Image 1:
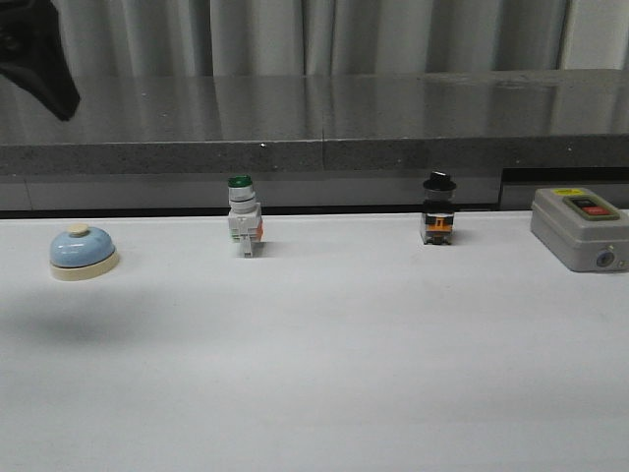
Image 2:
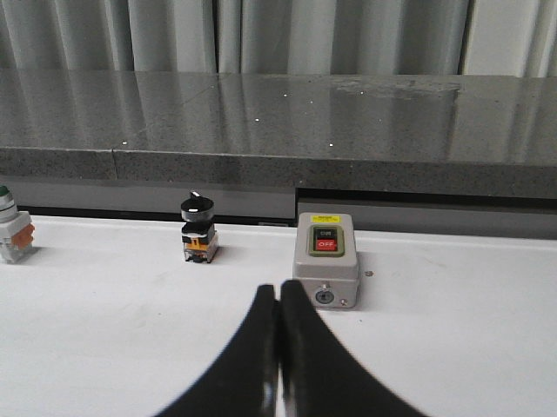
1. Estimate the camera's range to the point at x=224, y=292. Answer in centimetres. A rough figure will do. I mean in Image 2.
42cm.
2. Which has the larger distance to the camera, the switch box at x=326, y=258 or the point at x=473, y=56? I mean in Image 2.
The point at x=473, y=56.
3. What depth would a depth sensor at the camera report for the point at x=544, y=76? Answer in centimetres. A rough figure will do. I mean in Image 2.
99cm.
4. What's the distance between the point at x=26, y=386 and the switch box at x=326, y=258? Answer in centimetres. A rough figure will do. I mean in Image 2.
25cm.
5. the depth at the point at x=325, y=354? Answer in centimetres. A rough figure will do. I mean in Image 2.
8cm.
